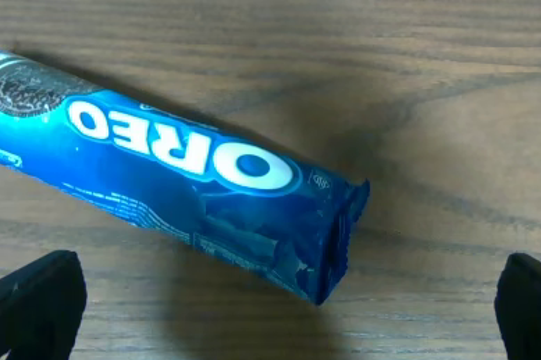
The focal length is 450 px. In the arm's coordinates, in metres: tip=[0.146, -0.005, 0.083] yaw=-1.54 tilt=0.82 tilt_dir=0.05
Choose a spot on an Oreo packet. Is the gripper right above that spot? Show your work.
Oreo packet: pixel (263, 209)
Where the gripper would land: (285, 281)
Offset right in the image ≈ -0.008 m
Offset up in the image ≈ 0.023 m
Image right, in the arm's axes = (cos(yaw), sin(yaw)) = (cos(-1.54), sin(-1.54)) = (0.031, -1.000)
Image up, in the arm's axes = (-sin(yaw), cos(yaw)) = (1.000, 0.031)
Move = offset right × image right + offset up × image up = -0.008 × (0.031, -1.000) + 0.023 × (1.000, 0.031) = (0.023, 0.009) m
New position = tip + move = (0.146, -0.005) + (0.023, 0.009) = (0.169, 0.004) m
Distance to move = √(0.023² + 0.009²) = 0.025 m
Lined up (within 0.02 m)? 0.025 ≥ 0.02, so no
